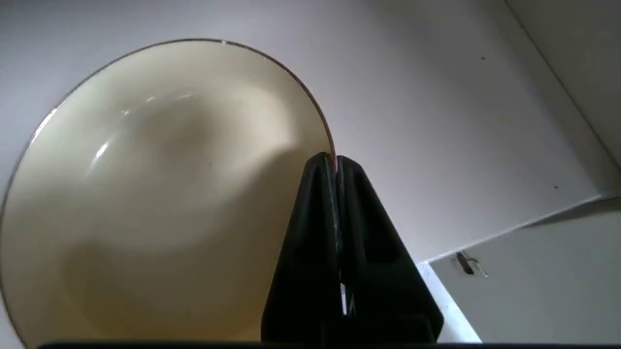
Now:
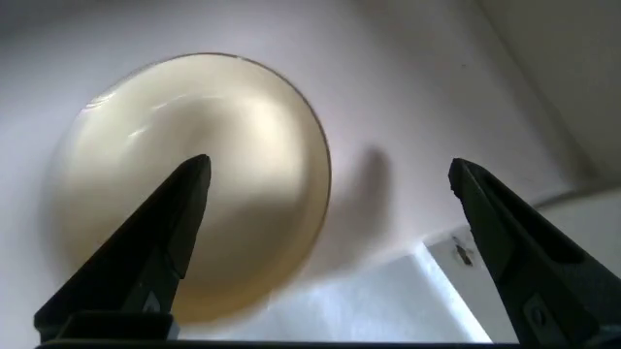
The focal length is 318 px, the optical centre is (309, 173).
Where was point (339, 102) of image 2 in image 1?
[338, 94]
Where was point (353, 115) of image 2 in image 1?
[354, 109]
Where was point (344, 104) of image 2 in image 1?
[344, 96]
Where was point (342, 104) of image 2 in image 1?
[341, 96]
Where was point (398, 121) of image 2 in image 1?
[404, 117]
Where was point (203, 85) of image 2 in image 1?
[182, 70]
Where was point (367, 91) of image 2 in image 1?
[370, 83]
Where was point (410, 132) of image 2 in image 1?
[419, 129]
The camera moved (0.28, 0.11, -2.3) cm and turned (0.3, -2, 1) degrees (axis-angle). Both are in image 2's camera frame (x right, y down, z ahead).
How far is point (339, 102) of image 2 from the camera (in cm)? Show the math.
Match in image 1: (338, 94)
Lens distortion: small
With the camera's turn undone = (338, 94) rotated by (-0.3, 2, -1) degrees = (348, 95)
Parallax in x = 348 - 339 = 9 px, too small to triangulate
Estimated depth ≈ 19.8 cm
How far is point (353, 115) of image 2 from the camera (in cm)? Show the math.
Match in image 1: (354, 109)
Lens distortion: small
With the camera's turn undone = (354, 109) rotated by (-0.3, 2, -1) degrees = (364, 110)
Parallax in x = 364 - 353 = 11 px
Pixels from centre = 364 - 309 = 55 px
Depth = (focal length × move right - pixels from centre × move ahead) / parallax = (318 × 0.28 - 55 × (-2.3)) / 11 = (89.04 - (-126.5)) / 11 = 215.54 / 11 = 19.6 cm
